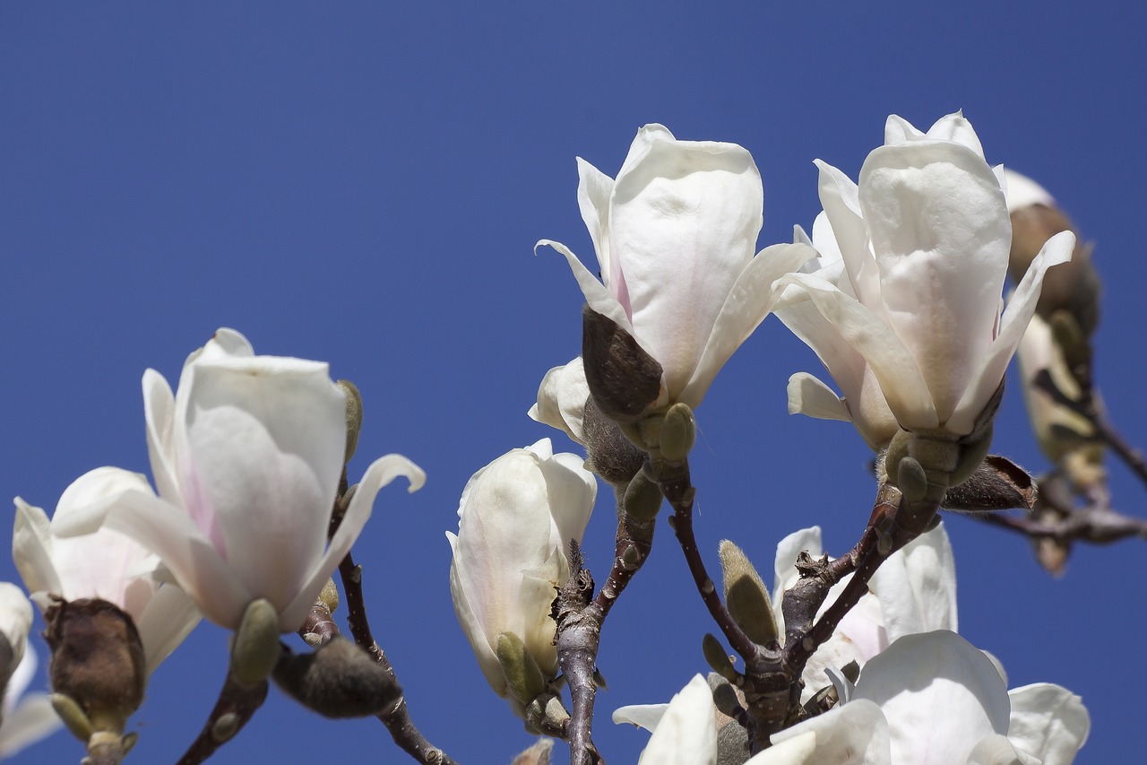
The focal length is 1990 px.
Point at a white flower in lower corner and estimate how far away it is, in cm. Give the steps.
Position in the image: (245, 481)
Edges: (230, 625), (248, 343)
Span in the image = sqrt((248 - 230)^2 + (625 - 343)^2) = 283 px
Real span: about 6.7 cm
Depth = focal length * real span / span in the image = 1990 * 6.7 / 283 = 47.1 cm
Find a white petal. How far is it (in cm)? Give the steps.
Position in the image: (937, 256)
Edges: (924, 142), (949, 417)
Span in the image = sqrt((949 - 924)^2 + (417 - 142)^2) = 276 px
Real span: about 7.3 cm
Depth = focal length * real span / span in the image = 1990 * 7.3 / 276 = 52.6 cm
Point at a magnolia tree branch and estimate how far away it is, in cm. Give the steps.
Position in the image: (373, 648)
Edges: (343, 469), (423, 763)
Span in the image = sqrt((423 - 343)^2 + (763 - 469)^2) = 305 px
Real span: about 9.4 cm
Depth = focal length * real span / span in the image = 1990 * 9.4 / 305 = 61.3 cm
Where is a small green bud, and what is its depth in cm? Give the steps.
Position in the image: (746, 595)
Edges: (724, 540), (766, 645)
Span in the image = sqrt((766 - 724)^2 + (645 - 540)^2) = 113 px
Real span: about 3.3 cm
Depth = focal length * real span / span in the image = 1990 * 3.3 / 113 = 58.1 cm
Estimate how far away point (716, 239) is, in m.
0.54
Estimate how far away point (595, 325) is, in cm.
52.9
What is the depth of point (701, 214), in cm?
54.3
